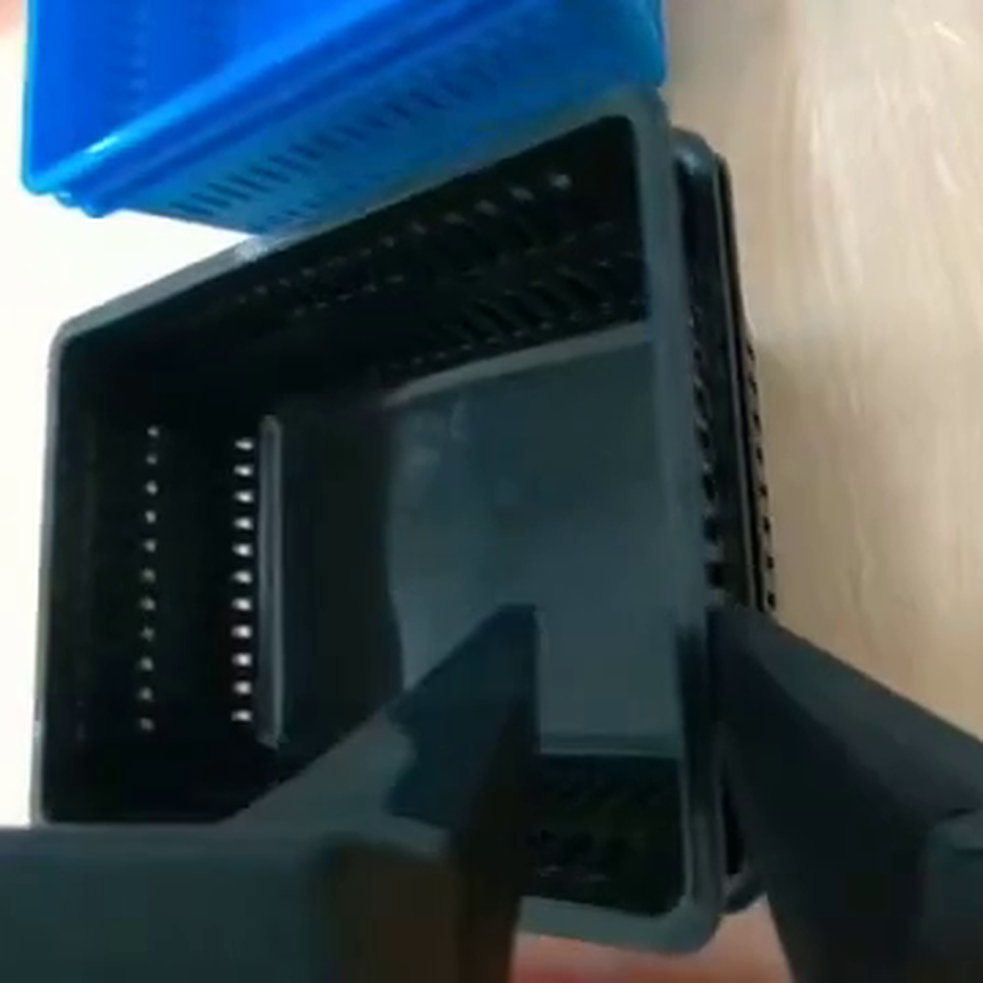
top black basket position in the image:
<375, 547>
